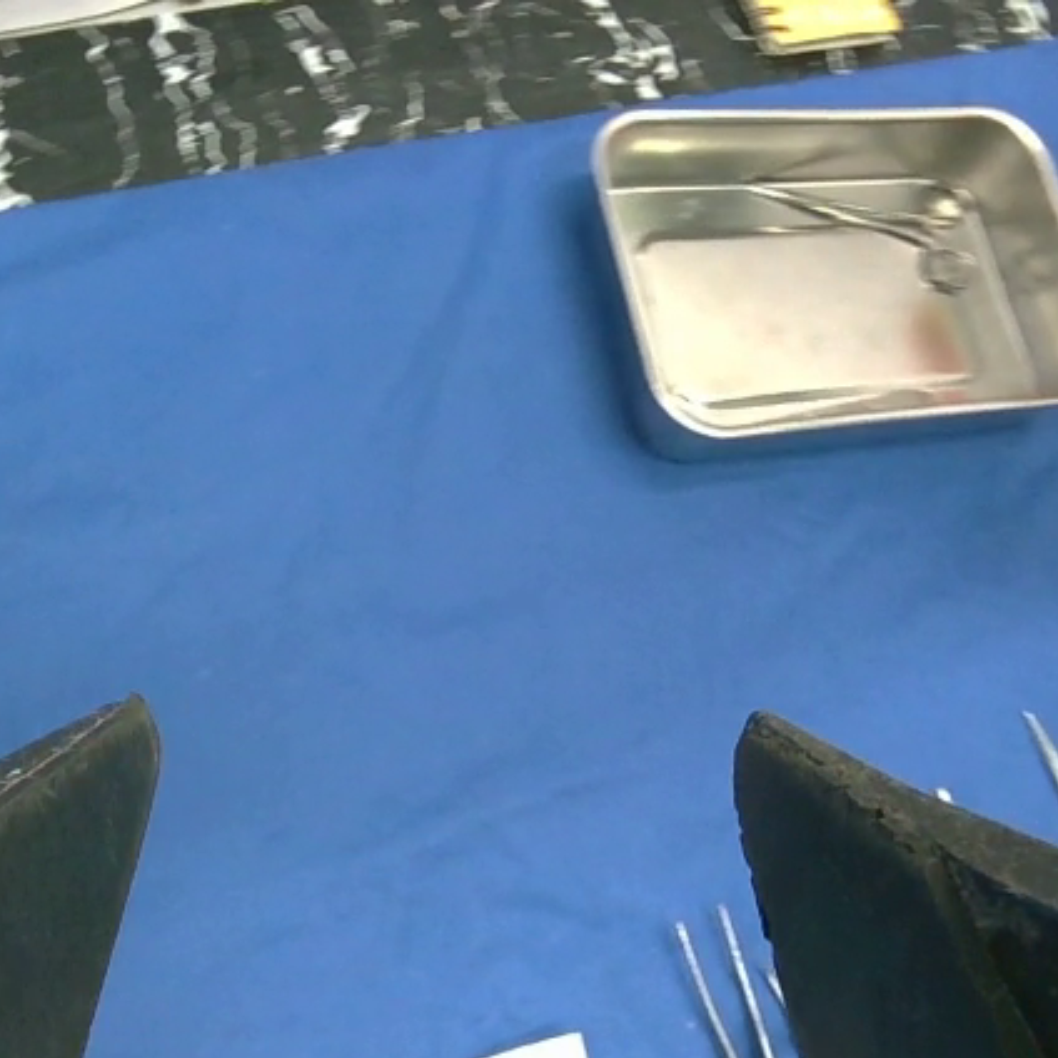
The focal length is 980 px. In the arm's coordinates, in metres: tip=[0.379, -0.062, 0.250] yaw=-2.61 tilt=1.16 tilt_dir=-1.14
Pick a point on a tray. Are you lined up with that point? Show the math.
Tray: pixel (782, 318)
Spot straight below the gripper: (313, 823)
Error right in the picture: about 0.214 m
Error up in the picture: about 0.242 m
Picture right, in the arm's axes = (cos(yaw), sin(yaw)) = (cos(-2.61), sin(-2.61)) = (-0.862, -0.507)
Picture up, in the arm's axes = (-sin(yaw), cos(yaw)) = (0.507, -0.862)
Move = error right * picture right + error up * picture up = 0.214 * (-0.862, -0.507) + 0.242 * (0.507, -0.862) = (-0.062, -0.317) m
New position = tip + move = (0.379, -0.062) + (-0.062, -0.317) = (0.317, -0.379) m
Distance to move = sqrt((-0.062)^2 + (-0.317)^2) = 0.323 m
Lined up (within 0.02 m)? 0.323 >= 0.02, so no
